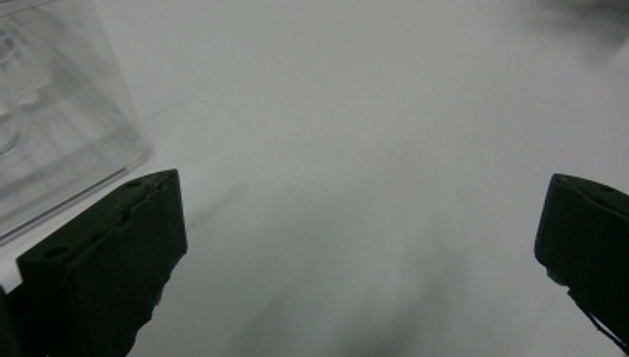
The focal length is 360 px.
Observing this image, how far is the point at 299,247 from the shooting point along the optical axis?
14.5 cm

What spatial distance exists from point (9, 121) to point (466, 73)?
0.246 meters

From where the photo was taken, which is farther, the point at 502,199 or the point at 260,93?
the point at 260,93

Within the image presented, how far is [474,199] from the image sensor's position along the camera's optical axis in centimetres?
16.8

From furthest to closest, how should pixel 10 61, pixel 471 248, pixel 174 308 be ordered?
1. pixel 10 61
2. pixel 471 248
3. pixel 174 308

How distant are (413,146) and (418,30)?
0.110m

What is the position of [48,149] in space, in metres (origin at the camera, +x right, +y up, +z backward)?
(-0.116, 0.013, -0.160)

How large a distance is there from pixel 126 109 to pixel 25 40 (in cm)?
7.4

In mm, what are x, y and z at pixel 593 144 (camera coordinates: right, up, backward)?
(161, 19, -199)

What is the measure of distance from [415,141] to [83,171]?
15.5 cm

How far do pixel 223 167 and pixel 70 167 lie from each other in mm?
64

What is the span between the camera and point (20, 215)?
141mm

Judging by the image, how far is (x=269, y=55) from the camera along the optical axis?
8.39 inches

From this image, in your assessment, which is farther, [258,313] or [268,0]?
[268,0]

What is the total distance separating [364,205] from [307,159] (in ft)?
0.114

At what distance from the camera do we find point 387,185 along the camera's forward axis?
6.58 inches

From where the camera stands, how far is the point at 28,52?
0.193 metres

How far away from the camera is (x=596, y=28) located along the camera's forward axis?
0.277 m

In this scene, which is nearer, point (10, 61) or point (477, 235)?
point (477, 235)

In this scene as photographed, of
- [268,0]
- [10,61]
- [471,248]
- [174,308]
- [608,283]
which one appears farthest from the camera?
[268,0]

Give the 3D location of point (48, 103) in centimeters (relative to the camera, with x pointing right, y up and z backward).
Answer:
(-12.7, 3.6, -17.4)

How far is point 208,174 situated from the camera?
0.527 ft

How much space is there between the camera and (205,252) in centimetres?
14.0
